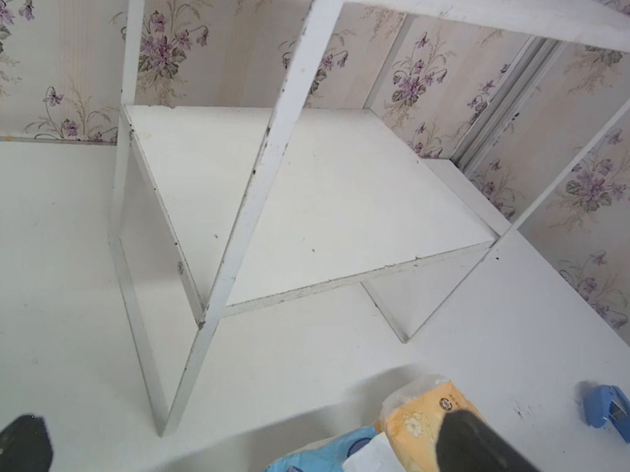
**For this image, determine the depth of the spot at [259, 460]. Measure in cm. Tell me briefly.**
The camera sees the spot at [259, 460] at a depth of 34.7 cm.

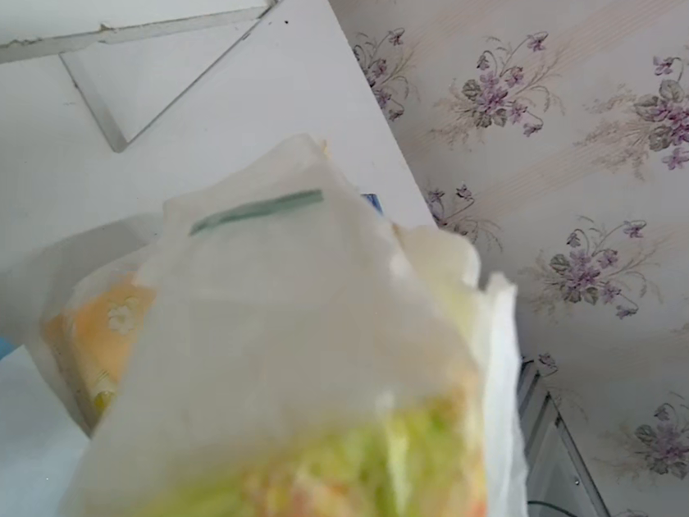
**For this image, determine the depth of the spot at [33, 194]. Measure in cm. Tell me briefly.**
The camera sees the spot at [33, 194] at a depth of 31.9 cm.

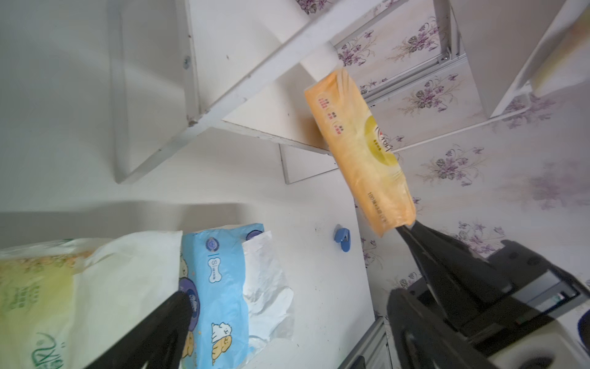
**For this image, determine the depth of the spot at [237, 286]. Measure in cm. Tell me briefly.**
The camera sees the spot at [237, 286] at a depth of 22.5 cm.

